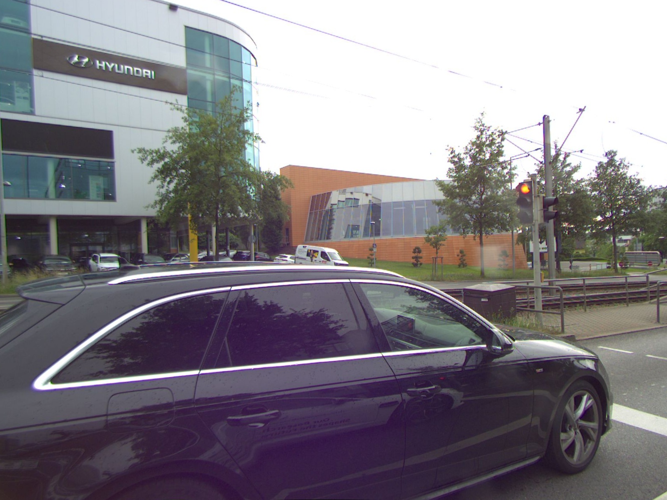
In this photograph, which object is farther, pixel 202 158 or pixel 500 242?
pixel 500 242

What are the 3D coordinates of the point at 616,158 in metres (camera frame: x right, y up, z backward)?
(33.64, 10.44, -49.46)

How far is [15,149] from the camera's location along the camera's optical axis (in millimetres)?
27535

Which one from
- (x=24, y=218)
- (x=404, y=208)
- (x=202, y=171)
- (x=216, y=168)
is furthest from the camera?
(x=404, y=208)

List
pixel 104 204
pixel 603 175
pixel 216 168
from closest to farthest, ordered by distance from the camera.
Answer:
1. pixel 216 168
2. pixel 104 204
3. pixel 603 175

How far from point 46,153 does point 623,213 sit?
184ft

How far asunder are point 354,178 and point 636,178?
3918 centimetres

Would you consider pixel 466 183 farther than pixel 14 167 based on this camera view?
Yes

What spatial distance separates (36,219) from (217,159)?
23.7 meters

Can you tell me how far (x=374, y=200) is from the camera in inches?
2240

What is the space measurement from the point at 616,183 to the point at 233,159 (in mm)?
44737

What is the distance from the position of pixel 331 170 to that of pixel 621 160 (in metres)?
39.3

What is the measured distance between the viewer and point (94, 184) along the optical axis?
30239 millimetres

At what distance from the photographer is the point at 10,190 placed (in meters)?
27.4

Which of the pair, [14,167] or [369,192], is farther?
[369,192]

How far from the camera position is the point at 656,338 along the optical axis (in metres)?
7.68

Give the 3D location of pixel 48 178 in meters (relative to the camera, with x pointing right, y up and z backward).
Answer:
(-20.05, 4.87, -28.64)

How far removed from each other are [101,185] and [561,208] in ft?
137

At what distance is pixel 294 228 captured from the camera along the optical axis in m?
63.5

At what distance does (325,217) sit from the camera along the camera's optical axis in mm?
60203

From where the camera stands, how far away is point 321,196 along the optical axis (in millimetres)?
66641

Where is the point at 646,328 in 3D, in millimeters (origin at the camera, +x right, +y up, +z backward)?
(6596, -1589, -8737)

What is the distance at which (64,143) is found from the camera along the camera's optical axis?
95.2ft
